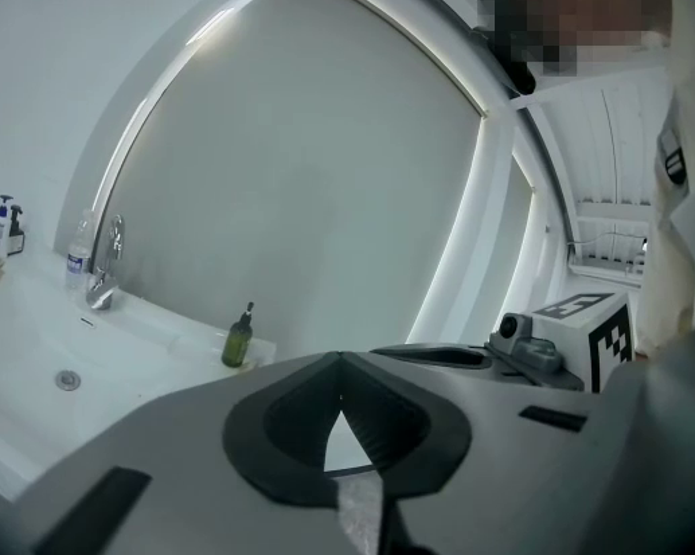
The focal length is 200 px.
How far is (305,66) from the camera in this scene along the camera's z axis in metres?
0.578

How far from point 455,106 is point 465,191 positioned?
56.0cm

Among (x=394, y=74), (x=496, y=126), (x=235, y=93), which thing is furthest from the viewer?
(x=496, y=126)

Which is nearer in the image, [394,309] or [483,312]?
[394,309]

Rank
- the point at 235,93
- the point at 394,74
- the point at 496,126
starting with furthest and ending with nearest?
1. the point at 496,126
2. the point at 394,74
3. the point at 235,93

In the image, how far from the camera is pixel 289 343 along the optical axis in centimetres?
84.6

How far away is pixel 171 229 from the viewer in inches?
22.15

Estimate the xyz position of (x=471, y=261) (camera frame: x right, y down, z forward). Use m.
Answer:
(0.661, -0.075, 0.991)

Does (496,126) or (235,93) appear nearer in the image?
(235,93)

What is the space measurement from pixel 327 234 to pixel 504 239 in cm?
138.4

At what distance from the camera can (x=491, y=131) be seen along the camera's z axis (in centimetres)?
100.3

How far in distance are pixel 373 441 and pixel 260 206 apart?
0.754m

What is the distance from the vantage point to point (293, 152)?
2.192 ft

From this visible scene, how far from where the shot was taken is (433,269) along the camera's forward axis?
109.3cm

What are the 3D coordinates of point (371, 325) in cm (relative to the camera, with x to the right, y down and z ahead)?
(11.9, 24.1, 100.0)

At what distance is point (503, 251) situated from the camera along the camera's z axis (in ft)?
4.364

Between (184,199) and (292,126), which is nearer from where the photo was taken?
(184,199)

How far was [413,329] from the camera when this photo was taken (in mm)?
1133

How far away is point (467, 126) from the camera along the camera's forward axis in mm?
1000

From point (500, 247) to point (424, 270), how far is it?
2.569 feet

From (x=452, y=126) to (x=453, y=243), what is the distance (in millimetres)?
718

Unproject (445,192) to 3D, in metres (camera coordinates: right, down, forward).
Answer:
(0.557, -0.466, 1.017)

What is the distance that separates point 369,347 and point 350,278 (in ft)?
1.285
